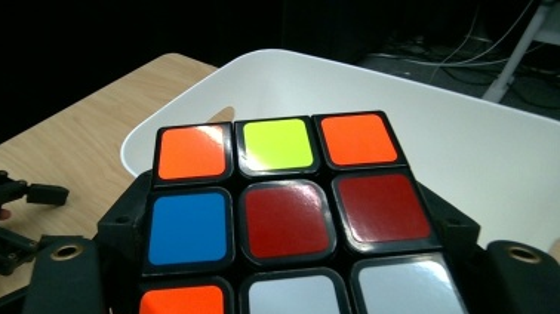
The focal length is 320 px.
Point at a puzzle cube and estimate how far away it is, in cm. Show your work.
Location: (280, 234)
Edges: (144, 235), (437, 232)
Apparent span = √((437 − 144)² + (235 − 232)²) = 293 px
True span ≈ 6.5 cm
Depth = focal length × true span ÷ apparent span = 320 × 6.5 ÷ 293 = 7.1 cm
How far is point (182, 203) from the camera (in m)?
0.077
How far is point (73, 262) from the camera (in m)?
0.064
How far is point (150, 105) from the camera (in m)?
0.512
